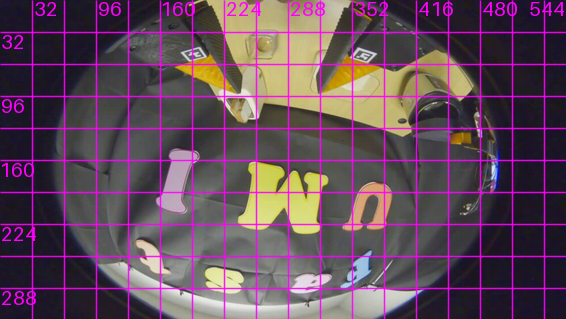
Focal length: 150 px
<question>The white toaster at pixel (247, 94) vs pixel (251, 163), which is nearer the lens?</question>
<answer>Closer: the white toaster at pixel (247, 94)</answer>
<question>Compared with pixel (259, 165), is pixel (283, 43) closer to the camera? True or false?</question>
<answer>True</answer>
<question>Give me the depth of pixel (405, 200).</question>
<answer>74.2 centimetres or so.</answer>
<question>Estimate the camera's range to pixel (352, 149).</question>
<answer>It's about 70.9 centimetres away.</answer>
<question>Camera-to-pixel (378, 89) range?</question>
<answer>It's 46.1 centimetres away.</answer>
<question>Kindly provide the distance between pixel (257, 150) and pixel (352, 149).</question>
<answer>46.5 centimetres or so.</answer>
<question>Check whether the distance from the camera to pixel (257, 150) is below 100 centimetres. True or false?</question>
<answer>True</answer>
